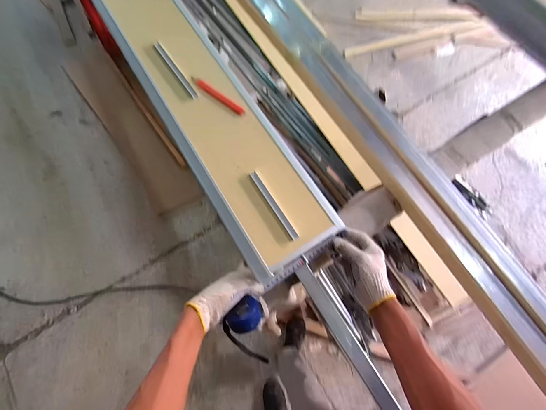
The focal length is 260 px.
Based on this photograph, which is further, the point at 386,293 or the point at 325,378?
the point at 325,378

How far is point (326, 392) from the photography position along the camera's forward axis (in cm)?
126.0

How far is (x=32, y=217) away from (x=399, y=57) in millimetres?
2533

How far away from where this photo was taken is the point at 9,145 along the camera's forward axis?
1613mm

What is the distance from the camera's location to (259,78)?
1.406 metres

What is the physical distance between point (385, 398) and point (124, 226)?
4.833 ft

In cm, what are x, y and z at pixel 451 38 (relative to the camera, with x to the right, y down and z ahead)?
(131.5, -122.6, 192.5)

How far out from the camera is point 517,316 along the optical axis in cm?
51.4

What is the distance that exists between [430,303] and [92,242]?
1.871 m

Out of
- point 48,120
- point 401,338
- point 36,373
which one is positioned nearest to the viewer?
point 401,338

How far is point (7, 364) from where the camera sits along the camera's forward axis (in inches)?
49.99

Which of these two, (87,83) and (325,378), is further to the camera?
(87,83)

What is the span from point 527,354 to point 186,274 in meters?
1.320

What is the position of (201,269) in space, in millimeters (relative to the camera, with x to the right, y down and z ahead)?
(-385, 351, 1405)

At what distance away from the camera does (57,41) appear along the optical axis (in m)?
1.834

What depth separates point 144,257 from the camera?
1.476 m

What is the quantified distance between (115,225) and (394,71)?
2094mm

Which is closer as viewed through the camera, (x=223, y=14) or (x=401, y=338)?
(x=401, y=338)

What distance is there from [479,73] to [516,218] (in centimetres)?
107.0

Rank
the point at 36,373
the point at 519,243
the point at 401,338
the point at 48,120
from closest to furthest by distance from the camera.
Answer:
1. the point at 401,338
2. the point at 36,373
3. the point at 519,243
4. the point at 48,120

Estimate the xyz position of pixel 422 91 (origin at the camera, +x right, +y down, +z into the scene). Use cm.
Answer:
(105.0, -79.3, 183.0)

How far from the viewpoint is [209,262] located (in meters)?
1.413

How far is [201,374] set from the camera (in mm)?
1234
